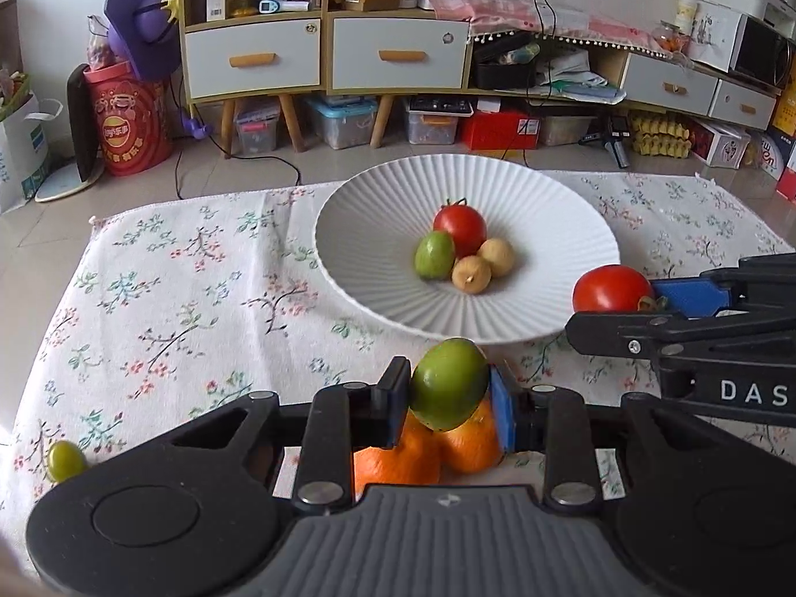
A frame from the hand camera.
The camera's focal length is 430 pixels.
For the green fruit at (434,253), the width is 2.7 cm.
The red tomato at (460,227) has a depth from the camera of 30.4 cm.
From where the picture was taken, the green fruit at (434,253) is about 28.3 cm away.
